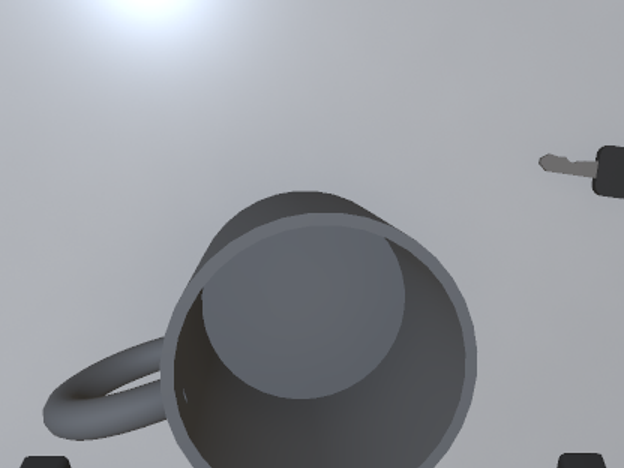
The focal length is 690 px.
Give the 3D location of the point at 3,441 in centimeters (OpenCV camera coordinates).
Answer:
(-10.0, 6.8, 24.0)

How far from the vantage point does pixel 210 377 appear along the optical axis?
212mm

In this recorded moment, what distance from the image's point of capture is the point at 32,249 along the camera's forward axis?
23.3cm

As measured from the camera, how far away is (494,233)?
24.2 centimetres

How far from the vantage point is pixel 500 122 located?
0.779 ft

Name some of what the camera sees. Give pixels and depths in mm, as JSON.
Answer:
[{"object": "key", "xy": [605, 170], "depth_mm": 239}, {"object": "mug", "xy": [297, 363], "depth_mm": 239}]

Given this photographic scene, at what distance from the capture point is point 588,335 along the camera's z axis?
0.25 meters

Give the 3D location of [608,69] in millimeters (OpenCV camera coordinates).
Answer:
(106, -59, 238)

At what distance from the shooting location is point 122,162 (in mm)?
231

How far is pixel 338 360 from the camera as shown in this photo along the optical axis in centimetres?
24.0

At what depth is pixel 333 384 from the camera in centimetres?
24.1
